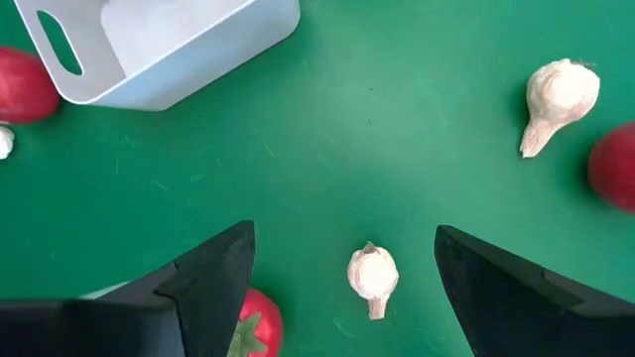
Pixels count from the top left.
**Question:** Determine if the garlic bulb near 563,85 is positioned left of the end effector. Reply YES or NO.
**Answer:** NO.

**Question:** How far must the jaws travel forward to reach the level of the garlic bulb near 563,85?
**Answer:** Counting only the direction the gripper points, the garlic bulb near 563,85 is ahead of the jaw tips by 133 millimeters.

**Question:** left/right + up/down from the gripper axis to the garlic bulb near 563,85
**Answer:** The alignment correction needed for the garlic bulb near 563,85 in gripper coordinates is 158 millimeters right and 40 millimeters up.

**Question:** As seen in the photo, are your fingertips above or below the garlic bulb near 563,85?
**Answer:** In the photo, the fingertips are below the garlic bulb near 563,85.

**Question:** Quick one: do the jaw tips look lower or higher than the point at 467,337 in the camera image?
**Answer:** The jaw tips are higher in the camera image.

